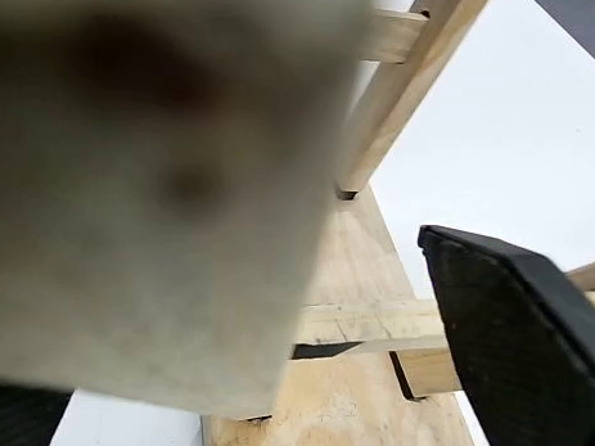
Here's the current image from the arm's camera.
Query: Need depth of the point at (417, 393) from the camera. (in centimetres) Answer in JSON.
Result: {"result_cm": 22.4}
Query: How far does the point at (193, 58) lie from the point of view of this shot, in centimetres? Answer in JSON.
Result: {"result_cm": 6.1}
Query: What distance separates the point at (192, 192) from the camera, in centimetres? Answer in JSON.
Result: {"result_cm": 6.6}
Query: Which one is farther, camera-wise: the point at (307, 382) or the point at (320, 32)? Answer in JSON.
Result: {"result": "point at (307, 382)"}
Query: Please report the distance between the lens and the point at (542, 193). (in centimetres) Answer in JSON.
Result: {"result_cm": 37.7}
